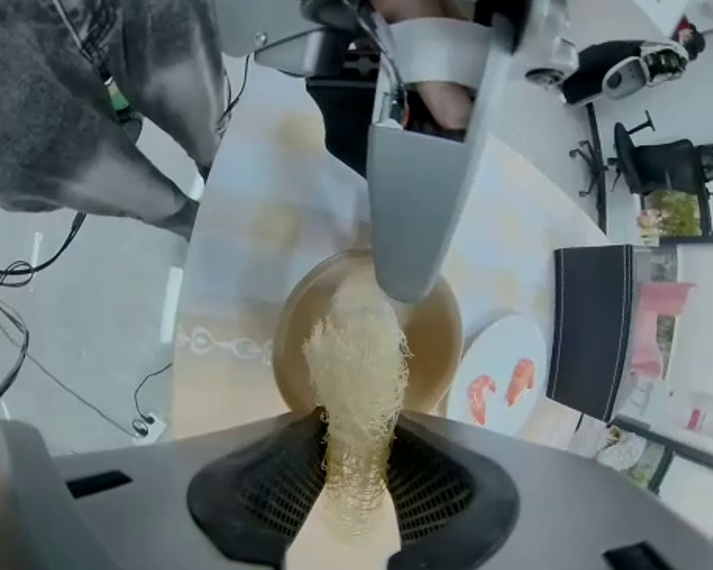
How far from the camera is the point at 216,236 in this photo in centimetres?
14.7

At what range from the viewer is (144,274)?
722 mm

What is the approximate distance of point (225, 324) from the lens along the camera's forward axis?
0.151m

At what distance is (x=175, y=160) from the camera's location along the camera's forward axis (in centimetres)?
72.0

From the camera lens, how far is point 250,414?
156 mm

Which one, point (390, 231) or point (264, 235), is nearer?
point (390, 231)

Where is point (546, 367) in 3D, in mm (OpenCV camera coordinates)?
(255, 108, 255)

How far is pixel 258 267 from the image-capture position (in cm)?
15.7

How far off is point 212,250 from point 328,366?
0.118 m

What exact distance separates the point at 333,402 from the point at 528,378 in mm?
265

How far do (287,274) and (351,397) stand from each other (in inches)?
4.11

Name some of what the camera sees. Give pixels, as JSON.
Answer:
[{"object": "pale yellow mesh scrubber", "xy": [354, 377]}, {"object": "bowl", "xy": [437, 345]}]

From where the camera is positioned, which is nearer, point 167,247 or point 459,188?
point 459,188

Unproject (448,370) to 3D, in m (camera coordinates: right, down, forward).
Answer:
(0.065, 0.060, 0.155)

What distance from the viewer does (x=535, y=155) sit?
4.054 feet

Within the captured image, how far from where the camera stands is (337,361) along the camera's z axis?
0.091 metres

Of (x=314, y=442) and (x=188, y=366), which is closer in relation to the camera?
(x=314, y=442)

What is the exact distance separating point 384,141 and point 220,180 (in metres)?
0.134
